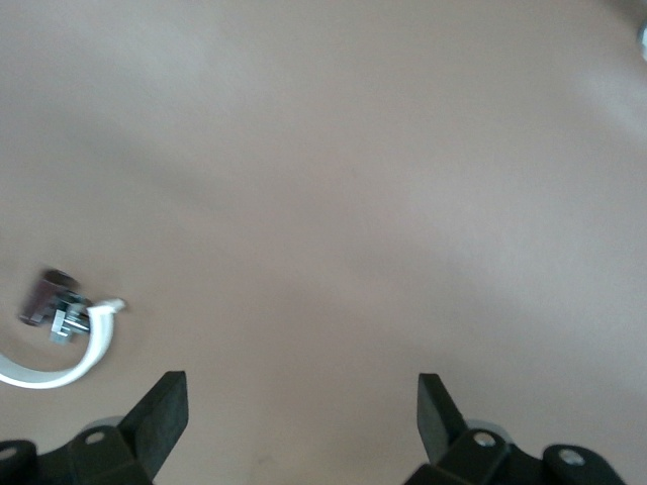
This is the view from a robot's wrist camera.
the point at (360, 424) distance from viewpoint: 19.7 inches.
the point at (290, 77) distance from viewpoint: 16.2 inches.
the point at (393, 430) distance from viewpoint: 19.8 inches.
the point at (325, 353) distance from viewpoint: 18.8 inches.
